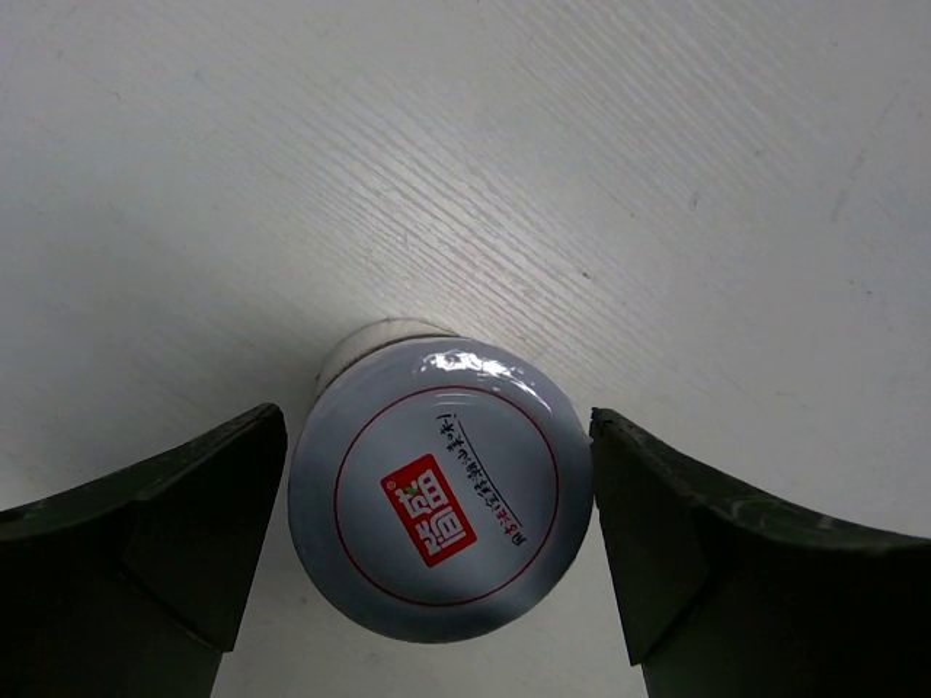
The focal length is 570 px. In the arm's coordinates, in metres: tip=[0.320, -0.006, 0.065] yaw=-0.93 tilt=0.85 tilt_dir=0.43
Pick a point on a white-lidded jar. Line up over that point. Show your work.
White-lidded jar: at (441, 496)
Spot straight below the gripper: (434, 418)
Gap right in the image: about -0.007 m
Gap up in the image: about -0.009 m
Image right, in the arm's axes = (cos(yaw), sin(yaw)) = (cos(-0.93), sin(-0.93)) = (0.598, -0.802)
Image up, in the arm's axes = (-sin(yaw), cos(yaw)) = (0.802, 0.598)
Move = gap right * image right + gap up * image up = -0.007 * (0.598, -0.802) + (-0.009) * (0.802, 0.598) = (-0.011, 0.000) m
Goal = tip + move = (0.320, -0.006) + (-0.011, 0.000) = (0.309, -0.006) m
Length of the move = sqrt((-0.011)^2 + 0.000^2) = 0.011 m
Lined up already (within 0.02 m)? 0.011 < 0.02, so yes
